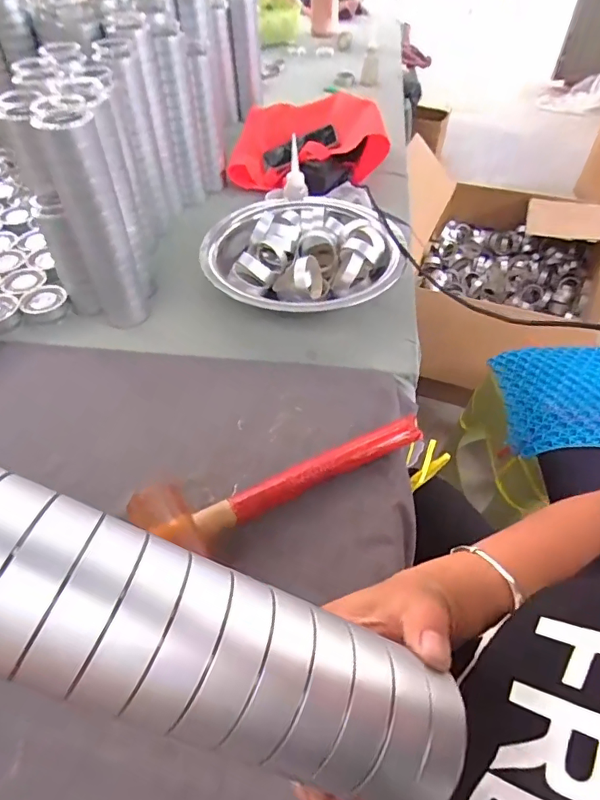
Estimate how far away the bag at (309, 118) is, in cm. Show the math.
Endpoints: (229, 159), (390, 142)
Physical size ≈ 33.7 cm
Apparent size = √((390 − 229)² + (159 − 142)²) = 162 px
Focal length ≈ 480 px
Depth = focal length × physical size / apparent size = 480 × 33.7 / 162 = 99.9 cm
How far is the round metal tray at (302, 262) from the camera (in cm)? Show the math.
Endpoints: (199, 259), (405, 259)
Physical size ≈ 32.2 cm
Apparent size = 405 − 199 = 206 px
Depth = focal length × physical size / apparent size = 480 × 32.2 / 206 = 75.0 cm
